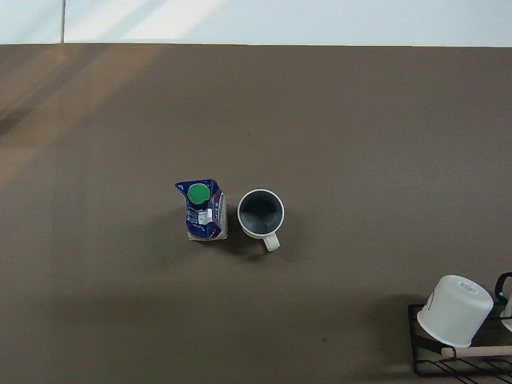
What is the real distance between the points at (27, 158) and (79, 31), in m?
0.287
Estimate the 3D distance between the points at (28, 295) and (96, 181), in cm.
25.4
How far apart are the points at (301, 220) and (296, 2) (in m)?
0.462
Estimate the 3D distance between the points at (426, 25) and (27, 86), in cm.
83.3
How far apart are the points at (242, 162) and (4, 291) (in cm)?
52.5
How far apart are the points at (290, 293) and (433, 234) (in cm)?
30.3
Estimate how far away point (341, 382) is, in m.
0.822
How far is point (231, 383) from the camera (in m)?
0.822
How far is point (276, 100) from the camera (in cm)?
88.6
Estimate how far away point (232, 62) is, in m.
0.893
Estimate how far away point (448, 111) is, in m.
0.882
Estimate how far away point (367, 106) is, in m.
0.882
